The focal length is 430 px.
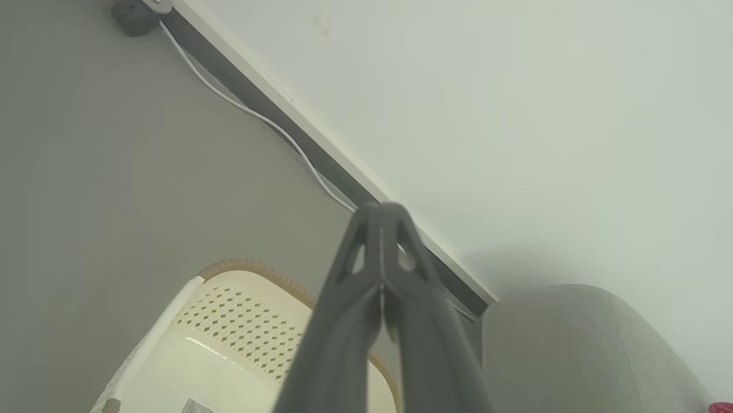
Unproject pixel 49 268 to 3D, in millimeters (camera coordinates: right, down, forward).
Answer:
(-320, 62, 458)

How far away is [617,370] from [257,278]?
1.554ft

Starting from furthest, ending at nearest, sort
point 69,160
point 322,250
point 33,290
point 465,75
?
1. point 322,250
2. point 465,75
3. point 69,160
4. point 33,290

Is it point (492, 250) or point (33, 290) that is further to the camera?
point (492, 250)

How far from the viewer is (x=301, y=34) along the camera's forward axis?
65.5cm

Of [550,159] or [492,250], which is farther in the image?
[492,250]

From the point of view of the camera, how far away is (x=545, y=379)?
0.63 m

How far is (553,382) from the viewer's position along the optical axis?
2.011 ft

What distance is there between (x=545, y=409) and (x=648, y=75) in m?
0.47

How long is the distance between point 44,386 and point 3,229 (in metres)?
0.16

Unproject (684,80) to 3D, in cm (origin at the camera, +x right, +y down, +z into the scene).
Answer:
(43.8, -17.1, 55.8)

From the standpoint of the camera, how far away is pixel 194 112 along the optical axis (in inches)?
26.25

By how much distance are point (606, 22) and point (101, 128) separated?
66.5 centimetres

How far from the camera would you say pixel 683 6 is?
49.6 centimetres

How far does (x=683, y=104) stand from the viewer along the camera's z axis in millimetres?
581

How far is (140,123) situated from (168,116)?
44mm

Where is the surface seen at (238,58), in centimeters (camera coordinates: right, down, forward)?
(-21.1, -24.3, 70.4)

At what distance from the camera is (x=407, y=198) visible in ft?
2.75

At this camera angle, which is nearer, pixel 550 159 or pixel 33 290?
pixel 33 290

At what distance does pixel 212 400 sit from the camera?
507mm

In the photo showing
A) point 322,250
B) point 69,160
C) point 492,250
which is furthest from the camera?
point 492,250

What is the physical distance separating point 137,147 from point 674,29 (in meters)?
0.72

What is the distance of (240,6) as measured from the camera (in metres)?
0.65
